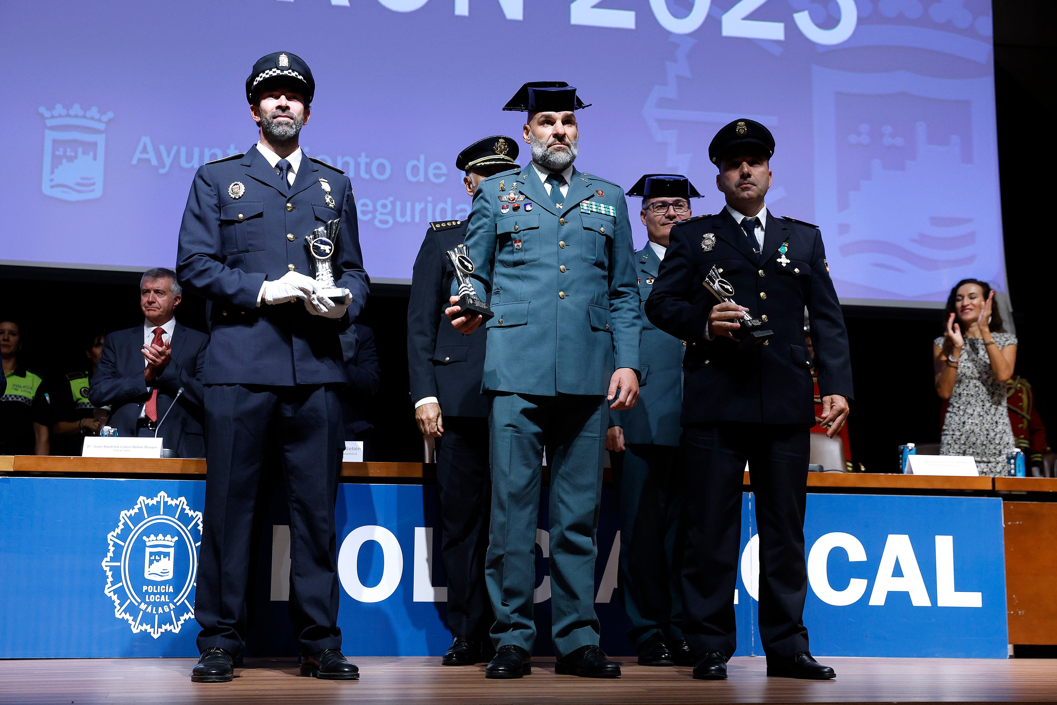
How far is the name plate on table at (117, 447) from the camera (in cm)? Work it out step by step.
Opposite edges: (82, 446), (163, 447)
Actual span ≈ 27.4 cm
Apparent span = √((163 − 82)² + (447 − 446)²) = 81 px
Focal length ≈ 960 px
Distance = focal length × actual span ÷ apparent span = 960 × 27.4 ÷ 81 = 324.7 cm
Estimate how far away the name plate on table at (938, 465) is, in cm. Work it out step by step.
Opposite edges: (906, 465), (976, 466)
Actual span ≈ 27.4 cm
Apparent span = √((976 − 906)² + (466 − 465)²) = 70 px
Distance = focal length × actual span ÷ apparent span = 960 × 27.4 ÷ 70 = 375.8 cm
